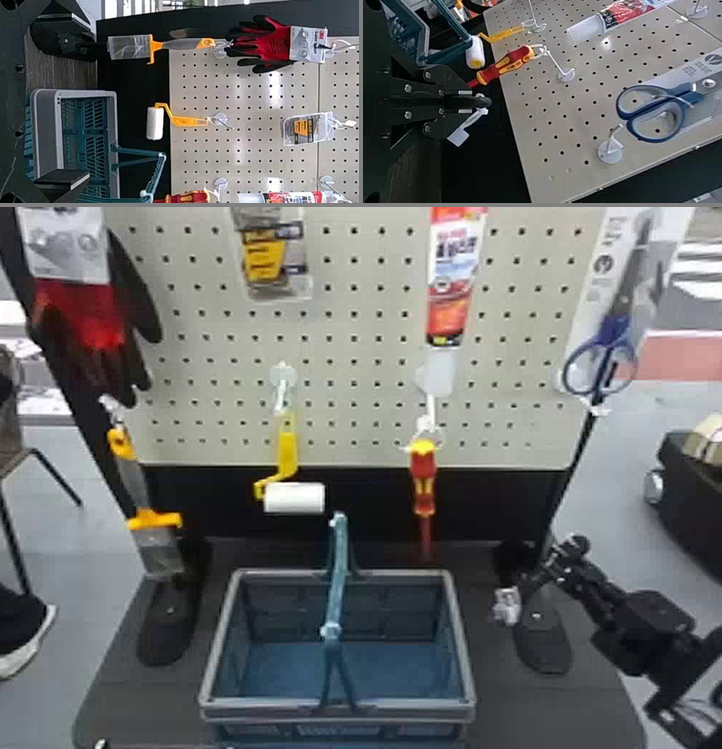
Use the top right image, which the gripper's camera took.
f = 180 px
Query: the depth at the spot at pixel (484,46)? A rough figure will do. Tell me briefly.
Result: From where the picture was taken, the spot at pixel (484,46) is about 52 cm away.
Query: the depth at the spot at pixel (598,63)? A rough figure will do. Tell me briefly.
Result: From where the picture was taken, the spot at pixel (598,63) is about 36 cm away.
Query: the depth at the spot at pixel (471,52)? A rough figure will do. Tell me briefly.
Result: From where the picture was taken, the spot at pixel (471,52) is about 43 cm away.
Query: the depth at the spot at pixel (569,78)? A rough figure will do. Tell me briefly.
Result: From where the picture was taken, the spot at pixel (569,78) is about 36 cm away.
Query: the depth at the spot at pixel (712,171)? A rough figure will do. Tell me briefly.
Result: From where the picture was taken, the spot at pixel (712,171) is about 24 cm away.
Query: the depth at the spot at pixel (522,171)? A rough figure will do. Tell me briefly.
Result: From where the picture was taken, the spot at pixel (522,171) is about 31 cm away.
